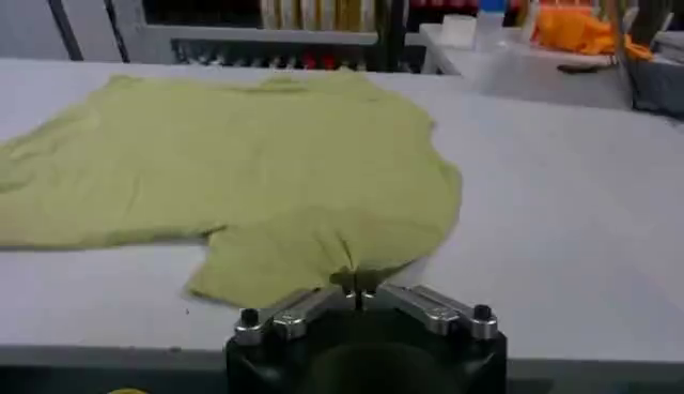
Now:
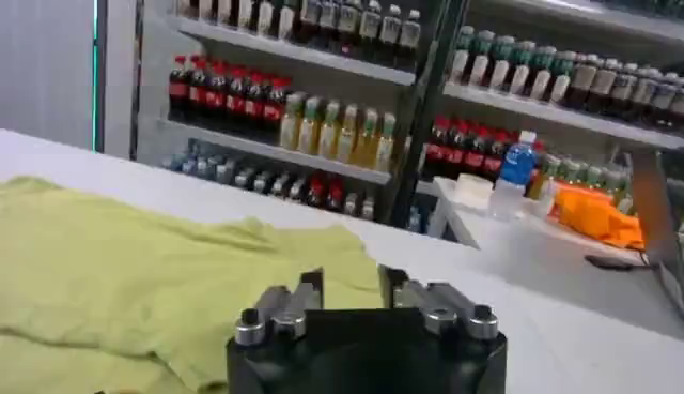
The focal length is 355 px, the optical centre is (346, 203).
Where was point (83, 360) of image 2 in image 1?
[221, 174]
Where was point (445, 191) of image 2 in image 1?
[432, 36]
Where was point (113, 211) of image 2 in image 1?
[172, 100]
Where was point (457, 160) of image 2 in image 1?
[440, 3]
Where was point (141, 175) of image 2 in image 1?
[170, 72]
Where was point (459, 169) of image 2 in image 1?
[442, 12]
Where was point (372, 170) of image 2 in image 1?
[359, 33]
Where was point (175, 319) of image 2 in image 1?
[260, 150]
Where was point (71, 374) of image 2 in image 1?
[219, 180]
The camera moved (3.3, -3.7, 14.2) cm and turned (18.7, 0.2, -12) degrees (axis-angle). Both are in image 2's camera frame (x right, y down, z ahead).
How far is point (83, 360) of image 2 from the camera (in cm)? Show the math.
In image 1: (221, 174)
Lens distortion: small
Without the rotation = (221, 174) rotated by (-18.7, -0.2, 12) degrees = (214, 264)
Disparity in x = 214 - 83 = 131 px
Pixels from centre = 214 - 346 = -132 px
Depth = (focal length × move right - pixels from centre × move ahead) / disparity = (355 × 3.3 - (-132) × 14.2) / 131 = (1171.5 - (-1874.4)) / 131 = 3045.9 / 131 = 23.3 cm
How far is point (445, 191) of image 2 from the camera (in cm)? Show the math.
In image 1: (432, 36)
Lens distortion: small
Without the rotation = (432, 36) rotated by (-18.7, -0.2, 12) degrees = (442, 181)
Disparity in y = 181 - 191 = -10 px
Pixels from centre = 181 - 203 = -22 px
Depth = (focal length × move down - pixels from centre × move ahead) / disparity = (355 × (-3.7) - (-22) × 14.2) / (-10) = (-1313.5 - (-312.4)) / (-10) = -1001.1 / (-10) = 100.1 cm
